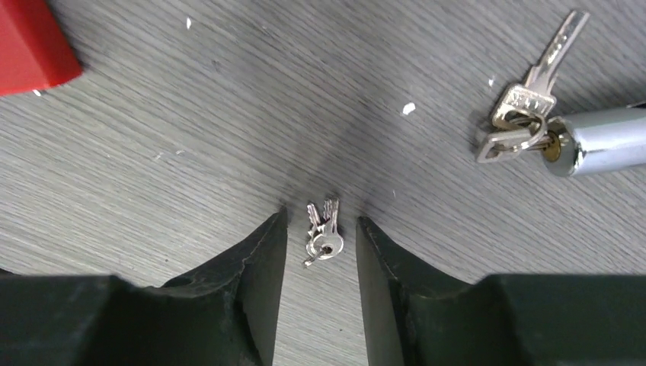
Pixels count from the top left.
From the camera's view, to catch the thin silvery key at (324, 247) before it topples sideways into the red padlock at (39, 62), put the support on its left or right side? left
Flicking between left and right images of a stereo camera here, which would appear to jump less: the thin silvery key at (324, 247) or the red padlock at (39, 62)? the thin silvery key
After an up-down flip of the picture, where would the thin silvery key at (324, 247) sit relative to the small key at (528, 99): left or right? left
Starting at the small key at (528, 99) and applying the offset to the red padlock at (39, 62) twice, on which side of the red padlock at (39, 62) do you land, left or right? left
